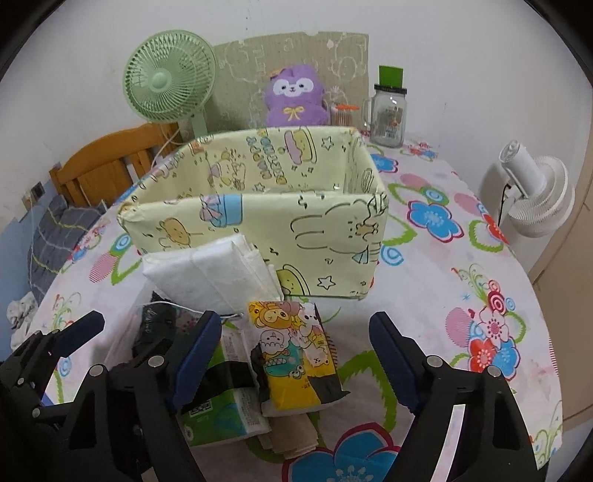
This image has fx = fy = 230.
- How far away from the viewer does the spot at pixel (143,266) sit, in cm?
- Estimated at 14.2 cm.
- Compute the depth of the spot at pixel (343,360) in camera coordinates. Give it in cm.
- I'd say 15.1 cm.
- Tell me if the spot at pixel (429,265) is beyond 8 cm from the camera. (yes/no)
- yes
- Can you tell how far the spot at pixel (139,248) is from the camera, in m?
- Roughly 0.159 m.
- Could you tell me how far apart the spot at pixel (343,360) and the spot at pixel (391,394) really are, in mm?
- Roughly 45 mm.
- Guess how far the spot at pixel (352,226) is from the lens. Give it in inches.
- The depth is 5.0 in.
